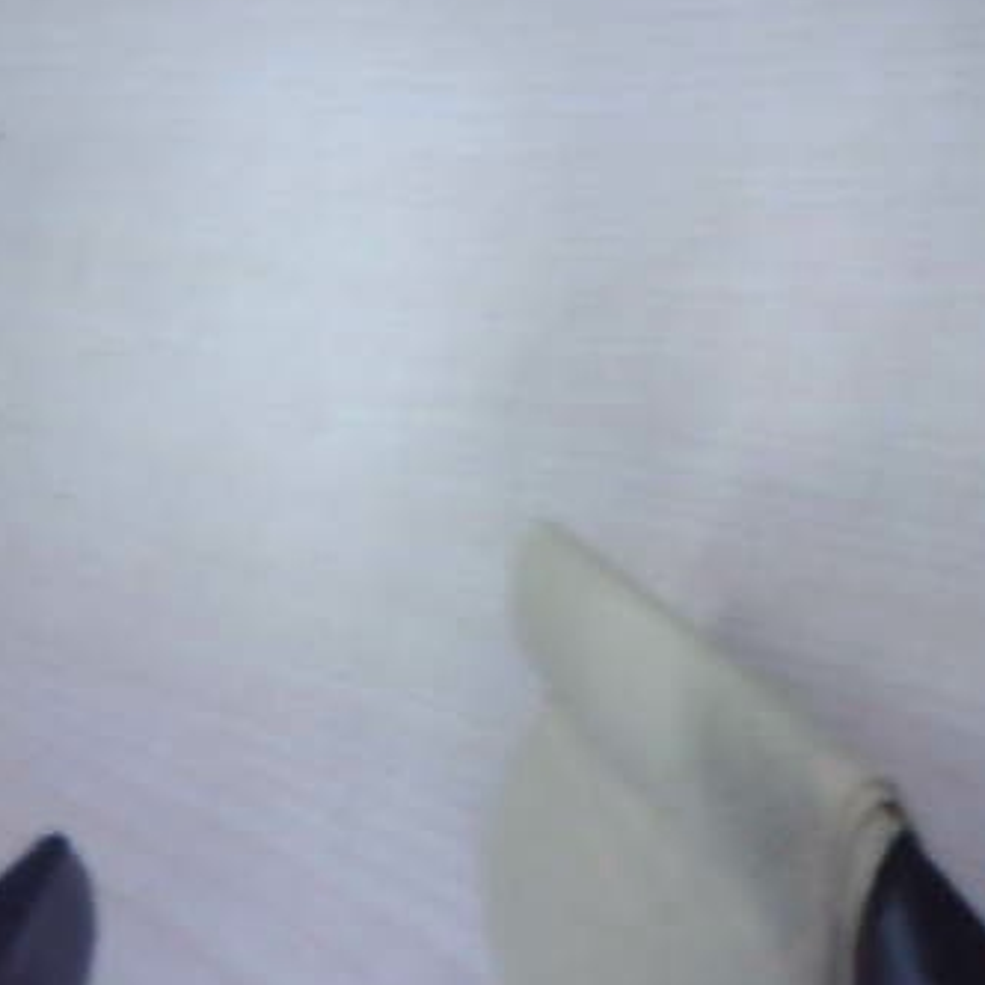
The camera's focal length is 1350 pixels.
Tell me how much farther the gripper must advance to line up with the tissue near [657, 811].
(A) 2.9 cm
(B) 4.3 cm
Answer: (B)
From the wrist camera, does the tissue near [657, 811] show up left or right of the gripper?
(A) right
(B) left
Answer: (A)
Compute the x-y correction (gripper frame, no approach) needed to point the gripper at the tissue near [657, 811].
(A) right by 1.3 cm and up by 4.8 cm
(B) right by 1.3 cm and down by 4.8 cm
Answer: (B)
